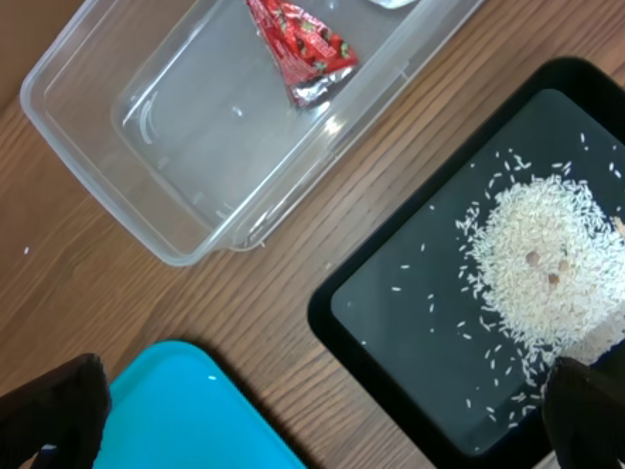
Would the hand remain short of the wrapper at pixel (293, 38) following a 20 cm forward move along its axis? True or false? True.
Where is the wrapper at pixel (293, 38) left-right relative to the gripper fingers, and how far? Left: 3 cm.
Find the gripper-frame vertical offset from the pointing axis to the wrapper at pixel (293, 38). Up: 5 cm.
